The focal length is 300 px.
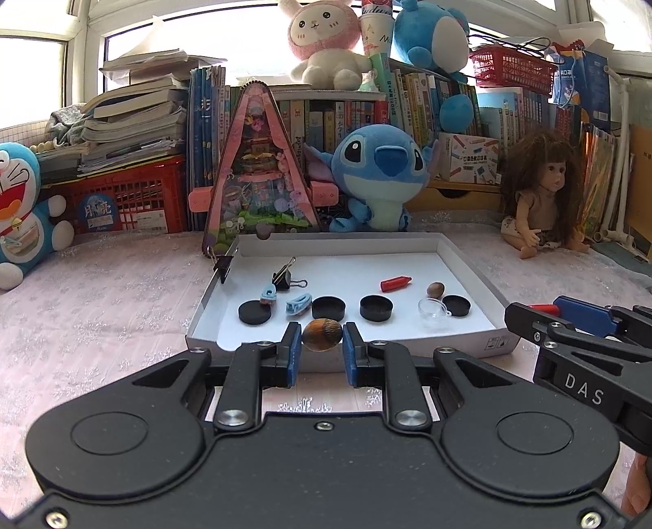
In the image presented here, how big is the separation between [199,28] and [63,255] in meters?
0.595

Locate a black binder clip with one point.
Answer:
(285, 279)

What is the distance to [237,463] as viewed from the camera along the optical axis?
45 millimetres

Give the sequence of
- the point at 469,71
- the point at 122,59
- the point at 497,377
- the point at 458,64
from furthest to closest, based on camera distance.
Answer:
1. the point at 469,71
2. the point at 458,64
3. the point at 122,59
4. the point at 497,377

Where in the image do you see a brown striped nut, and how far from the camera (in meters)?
(321, 334), 0.147 meters

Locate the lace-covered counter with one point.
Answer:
(102, 293)

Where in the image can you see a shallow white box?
(468, 265)

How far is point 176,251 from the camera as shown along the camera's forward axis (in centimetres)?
43.5

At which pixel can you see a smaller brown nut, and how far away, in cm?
(436, 290), 33.3 cm

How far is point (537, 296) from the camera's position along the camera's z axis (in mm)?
334

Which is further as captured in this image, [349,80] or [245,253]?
[349,80]

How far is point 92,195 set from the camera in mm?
446

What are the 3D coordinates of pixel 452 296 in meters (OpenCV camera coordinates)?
(0.148, 0.046, 0.327)

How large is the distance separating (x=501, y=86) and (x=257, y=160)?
56.4cm

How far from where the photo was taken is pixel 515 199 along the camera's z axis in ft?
1.646

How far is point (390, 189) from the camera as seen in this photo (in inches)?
16.60

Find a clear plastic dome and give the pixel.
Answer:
(434,311)

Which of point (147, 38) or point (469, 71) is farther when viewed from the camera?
point (469, 71)

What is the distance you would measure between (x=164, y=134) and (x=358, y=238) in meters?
0.355

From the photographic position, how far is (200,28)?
1.764ft

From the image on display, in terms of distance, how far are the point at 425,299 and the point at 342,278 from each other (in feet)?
0.348

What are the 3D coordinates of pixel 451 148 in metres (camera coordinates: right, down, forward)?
(0.244, -0.206, 0.521)

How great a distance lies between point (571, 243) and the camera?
0.466m
